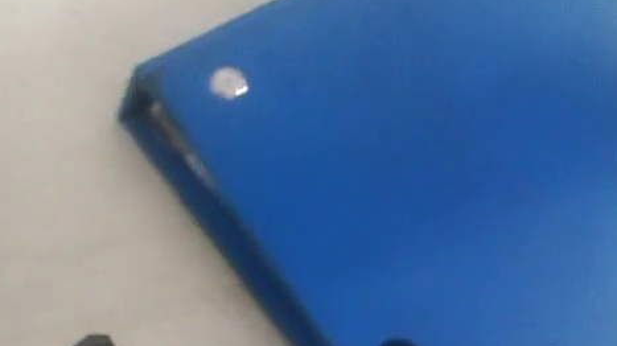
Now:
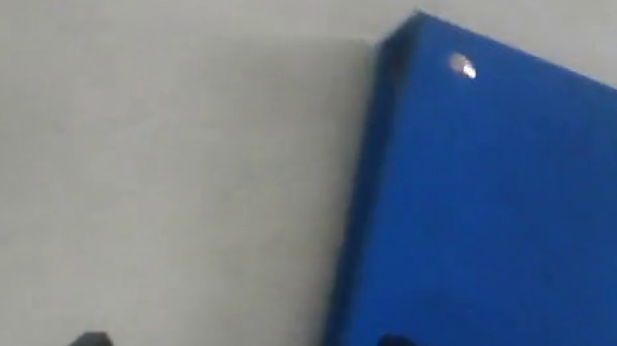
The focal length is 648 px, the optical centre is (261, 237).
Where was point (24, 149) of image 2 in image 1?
out of view
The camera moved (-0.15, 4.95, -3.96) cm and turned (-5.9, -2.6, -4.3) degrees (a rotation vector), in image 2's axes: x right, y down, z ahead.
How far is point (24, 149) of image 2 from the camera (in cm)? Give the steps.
In image 1: out of view, so can't triangulate
Estimated depth ~ 17.1 cm
